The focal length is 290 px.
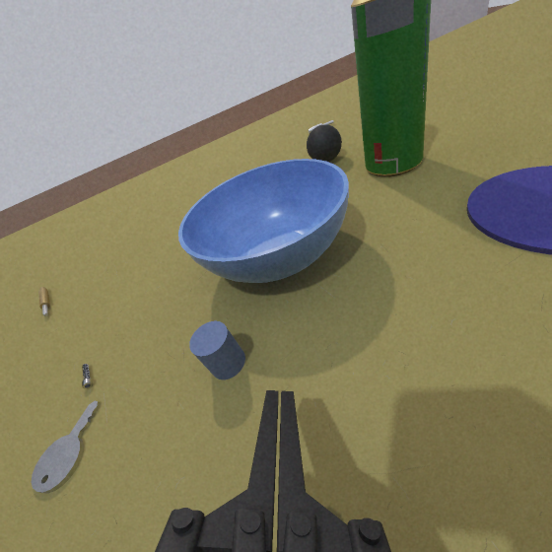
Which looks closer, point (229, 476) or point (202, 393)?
point (229, 476)

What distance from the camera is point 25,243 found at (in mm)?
448

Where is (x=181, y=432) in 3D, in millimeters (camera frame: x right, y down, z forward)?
(-51, 85, 155)

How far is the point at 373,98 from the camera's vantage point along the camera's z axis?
0.759 ft

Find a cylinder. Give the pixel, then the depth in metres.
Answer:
(218, 350), 0.152 metres

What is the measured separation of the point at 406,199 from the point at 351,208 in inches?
1.79

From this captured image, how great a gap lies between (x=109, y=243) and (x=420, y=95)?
360 millimetres

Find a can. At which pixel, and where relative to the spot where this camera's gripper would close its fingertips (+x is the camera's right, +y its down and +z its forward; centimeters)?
(391, 81), offset (8.6, -19.9, 9.9)

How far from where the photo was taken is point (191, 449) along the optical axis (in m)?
0.147

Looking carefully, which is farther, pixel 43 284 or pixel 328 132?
pixel 43 284

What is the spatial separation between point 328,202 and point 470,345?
139 mm

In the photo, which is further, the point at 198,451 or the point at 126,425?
the point at 126,425

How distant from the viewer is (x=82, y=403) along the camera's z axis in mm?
189

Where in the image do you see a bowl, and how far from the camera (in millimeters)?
(267, 220), 265 millimeters

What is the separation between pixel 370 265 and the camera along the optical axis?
0.658ft

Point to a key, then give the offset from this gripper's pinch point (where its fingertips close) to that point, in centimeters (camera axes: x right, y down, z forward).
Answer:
(62,456), offset (-12.2, 5.1, 4.4)

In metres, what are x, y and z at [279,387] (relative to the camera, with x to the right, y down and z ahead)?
(0.002, 0.061, 0.156)

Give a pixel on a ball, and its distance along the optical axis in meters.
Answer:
(323, 143), 0.308 meters

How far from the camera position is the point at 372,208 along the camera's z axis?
0.810ft

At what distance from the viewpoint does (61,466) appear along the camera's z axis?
15.8 cm

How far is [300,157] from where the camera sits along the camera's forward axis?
371mm

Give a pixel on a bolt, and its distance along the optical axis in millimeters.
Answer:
(86, 376), 199 millimeters

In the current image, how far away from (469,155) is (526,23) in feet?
1.545
